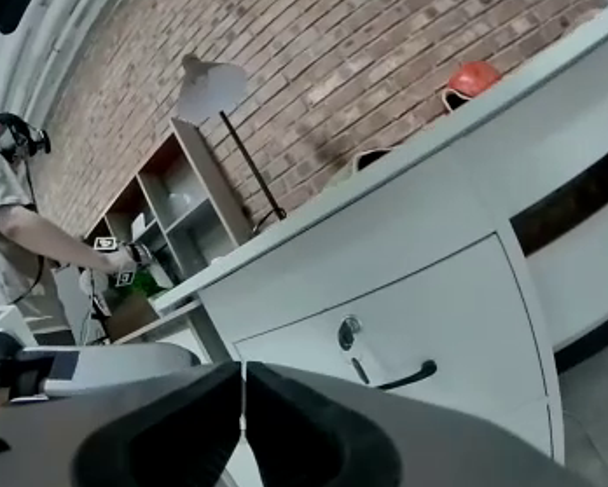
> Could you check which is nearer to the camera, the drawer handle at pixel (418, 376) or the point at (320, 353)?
the drawer handle at pixel (418, 376)
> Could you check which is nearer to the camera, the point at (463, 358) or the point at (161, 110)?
the point at (463, 358)
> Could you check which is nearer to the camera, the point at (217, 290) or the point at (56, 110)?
the point at (217, 290)
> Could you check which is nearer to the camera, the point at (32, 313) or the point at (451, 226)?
the point at (451, 226)
